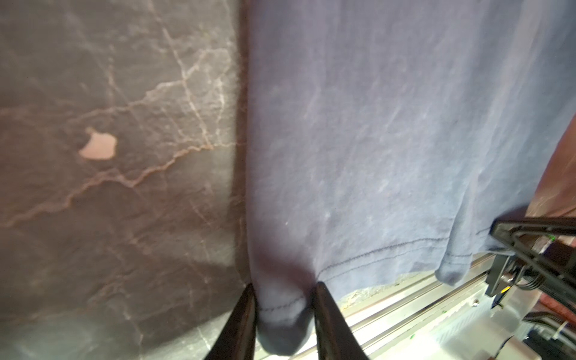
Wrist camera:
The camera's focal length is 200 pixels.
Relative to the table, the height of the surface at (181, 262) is zero millimetres.
